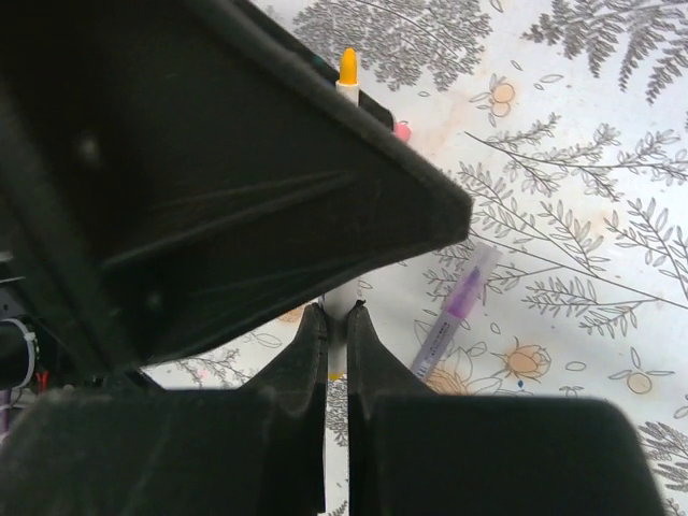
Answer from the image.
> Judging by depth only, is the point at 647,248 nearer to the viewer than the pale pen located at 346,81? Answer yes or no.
No
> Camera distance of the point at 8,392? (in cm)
42.2
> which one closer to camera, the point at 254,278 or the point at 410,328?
point at 254,278
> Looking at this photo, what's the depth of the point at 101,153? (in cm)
6.9
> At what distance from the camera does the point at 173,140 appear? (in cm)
7.2
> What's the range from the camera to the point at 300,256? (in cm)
9.1
